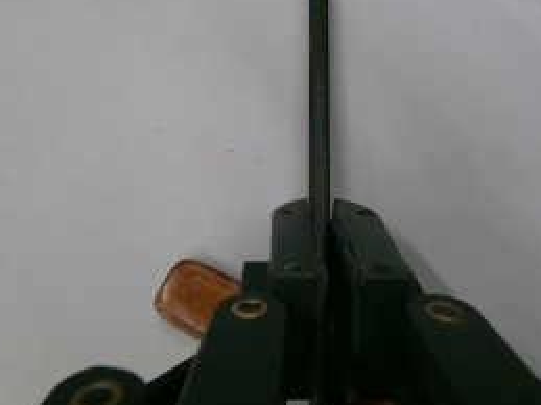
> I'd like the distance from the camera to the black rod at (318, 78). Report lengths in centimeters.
12.4
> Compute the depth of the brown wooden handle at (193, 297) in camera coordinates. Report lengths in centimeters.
10.5
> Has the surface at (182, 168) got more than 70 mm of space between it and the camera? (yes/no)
yes
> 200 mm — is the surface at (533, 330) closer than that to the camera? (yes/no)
yes
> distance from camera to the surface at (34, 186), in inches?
5.0
